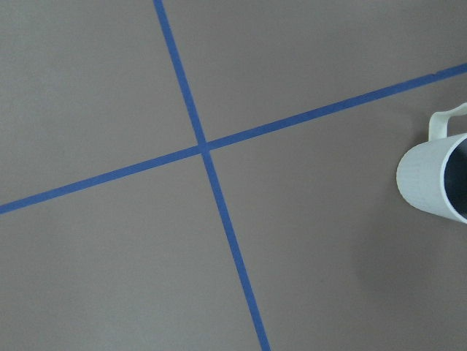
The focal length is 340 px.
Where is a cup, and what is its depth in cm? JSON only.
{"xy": [432, 170], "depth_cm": 30.7}
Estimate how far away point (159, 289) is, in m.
0.394
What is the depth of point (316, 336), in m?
0.386
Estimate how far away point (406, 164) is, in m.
0.356
